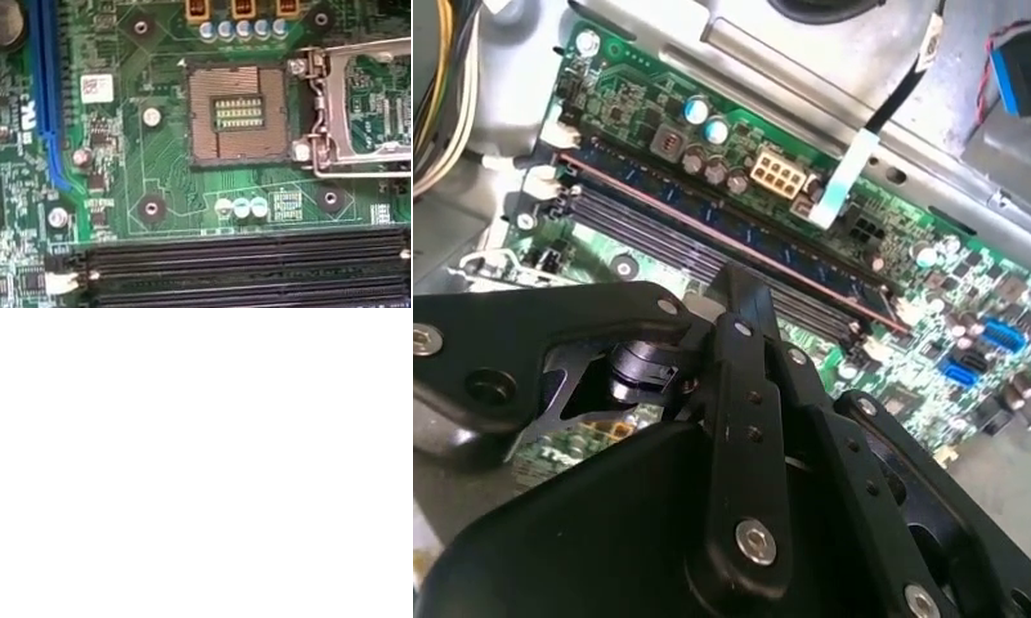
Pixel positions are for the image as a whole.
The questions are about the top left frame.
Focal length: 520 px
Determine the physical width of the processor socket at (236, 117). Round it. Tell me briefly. The processor socket at (236, 117) is approximately 4 centimeters in width.
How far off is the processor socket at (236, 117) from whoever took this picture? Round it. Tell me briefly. The z-distance from the camera to the processor socket at (236, 117) is 22 centimeters.
